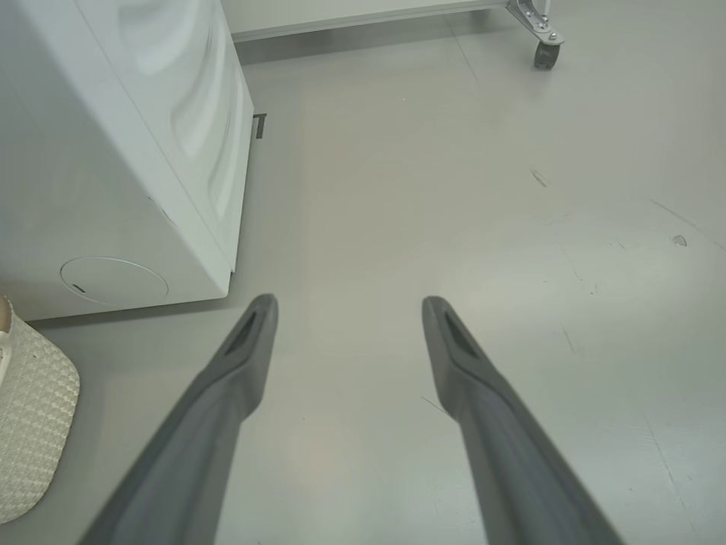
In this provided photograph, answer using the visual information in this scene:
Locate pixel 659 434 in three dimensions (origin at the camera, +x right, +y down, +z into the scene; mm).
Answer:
(303, 166, 396)

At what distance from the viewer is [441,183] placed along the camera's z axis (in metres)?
0.609

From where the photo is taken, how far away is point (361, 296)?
49.3 cm

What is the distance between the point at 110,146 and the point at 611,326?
1.821 feet

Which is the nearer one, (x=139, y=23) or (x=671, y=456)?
(x=139, y=23)

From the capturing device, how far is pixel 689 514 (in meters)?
0.355

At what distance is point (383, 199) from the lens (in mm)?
593

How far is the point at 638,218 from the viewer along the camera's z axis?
0.560 m

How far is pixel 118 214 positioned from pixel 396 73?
677 mm

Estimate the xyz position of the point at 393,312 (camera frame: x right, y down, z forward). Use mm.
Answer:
(36, 50, 479)

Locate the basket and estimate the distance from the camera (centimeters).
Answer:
(26, 393), 32.9 centimeters

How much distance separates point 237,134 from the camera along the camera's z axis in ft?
1.884

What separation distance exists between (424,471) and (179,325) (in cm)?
34.6

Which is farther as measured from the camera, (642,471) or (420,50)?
(420,50)

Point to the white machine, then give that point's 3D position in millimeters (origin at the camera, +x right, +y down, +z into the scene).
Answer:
(77, 151), at (-222, -95, 263)

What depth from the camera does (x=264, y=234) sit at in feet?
1.834

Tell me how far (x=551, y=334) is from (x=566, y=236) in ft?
0.532

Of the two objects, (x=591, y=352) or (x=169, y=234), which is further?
(x=591, y=352)

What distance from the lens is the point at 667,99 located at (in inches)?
28.38
